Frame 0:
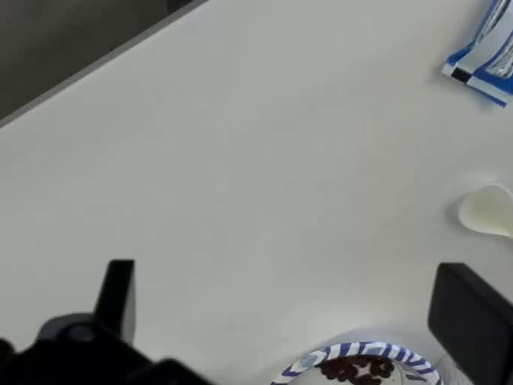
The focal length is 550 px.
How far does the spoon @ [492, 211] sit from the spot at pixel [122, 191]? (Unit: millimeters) 262 millimeters
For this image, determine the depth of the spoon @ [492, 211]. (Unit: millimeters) 418 millimeters
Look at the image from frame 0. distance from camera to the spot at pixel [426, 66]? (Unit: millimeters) 369 millimeters
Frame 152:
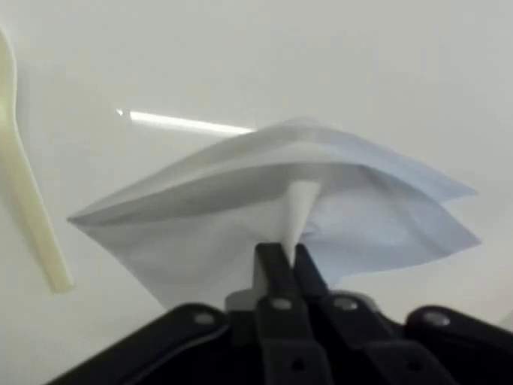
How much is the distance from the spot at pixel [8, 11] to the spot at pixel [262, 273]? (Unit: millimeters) 191 millimeters
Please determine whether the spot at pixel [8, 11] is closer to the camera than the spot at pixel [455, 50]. Yes
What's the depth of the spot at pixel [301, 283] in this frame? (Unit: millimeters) 142 millimeters
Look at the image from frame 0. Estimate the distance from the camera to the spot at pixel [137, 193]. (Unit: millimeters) 375 millimeters
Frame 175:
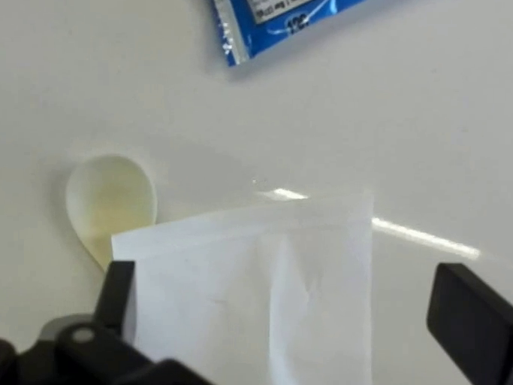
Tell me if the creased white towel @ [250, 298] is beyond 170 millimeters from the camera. Yes
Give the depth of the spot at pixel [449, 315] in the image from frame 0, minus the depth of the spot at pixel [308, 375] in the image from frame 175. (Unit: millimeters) -114 millimeters
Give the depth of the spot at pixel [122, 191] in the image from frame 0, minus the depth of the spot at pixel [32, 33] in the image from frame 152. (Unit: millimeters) 113 millimeters
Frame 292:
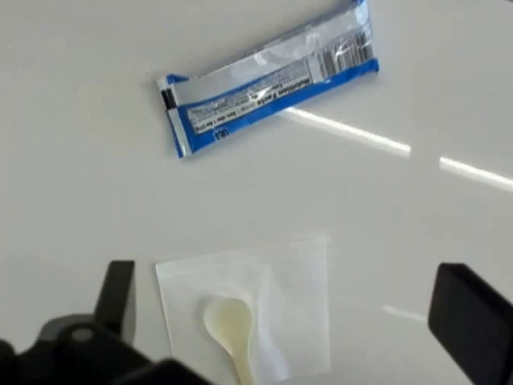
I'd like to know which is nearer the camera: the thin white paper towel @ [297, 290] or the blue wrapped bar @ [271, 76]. The blue wrapped bar
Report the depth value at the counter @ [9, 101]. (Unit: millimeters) 328 millimeters
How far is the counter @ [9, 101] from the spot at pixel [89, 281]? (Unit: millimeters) 134 millimeters
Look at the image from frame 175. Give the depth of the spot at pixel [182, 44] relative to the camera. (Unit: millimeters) 225 millimeters
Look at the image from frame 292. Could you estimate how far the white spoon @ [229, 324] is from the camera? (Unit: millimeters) 410 millimeters
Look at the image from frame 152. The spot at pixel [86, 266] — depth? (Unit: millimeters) 293 millimeters
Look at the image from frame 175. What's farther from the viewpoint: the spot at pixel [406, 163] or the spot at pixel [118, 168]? The spot at pixel [406, 163]
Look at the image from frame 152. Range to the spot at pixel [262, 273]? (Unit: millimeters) 149 millimeters
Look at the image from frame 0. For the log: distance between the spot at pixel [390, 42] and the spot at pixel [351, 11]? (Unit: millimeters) 32 millimeters
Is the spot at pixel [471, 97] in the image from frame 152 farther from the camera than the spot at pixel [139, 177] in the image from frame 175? Yes
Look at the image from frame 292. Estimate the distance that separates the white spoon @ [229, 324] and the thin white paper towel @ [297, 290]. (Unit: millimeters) 56 millimeters
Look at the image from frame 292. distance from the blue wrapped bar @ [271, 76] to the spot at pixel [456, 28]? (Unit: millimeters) 119 millimeters
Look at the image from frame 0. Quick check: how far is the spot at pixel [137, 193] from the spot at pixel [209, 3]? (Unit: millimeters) 131 millimeters
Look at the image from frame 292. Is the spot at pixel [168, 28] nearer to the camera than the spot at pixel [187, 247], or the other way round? The spot at pixel [168, 28]
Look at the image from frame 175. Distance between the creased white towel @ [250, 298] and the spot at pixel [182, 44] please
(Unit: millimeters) 116 millimeters
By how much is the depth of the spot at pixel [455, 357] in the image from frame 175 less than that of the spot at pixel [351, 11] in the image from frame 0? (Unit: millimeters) 195 millimeters
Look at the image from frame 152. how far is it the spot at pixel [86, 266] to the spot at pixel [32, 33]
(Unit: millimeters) 123 millimeters
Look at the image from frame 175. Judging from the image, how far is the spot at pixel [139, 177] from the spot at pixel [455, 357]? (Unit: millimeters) 135 millimeters
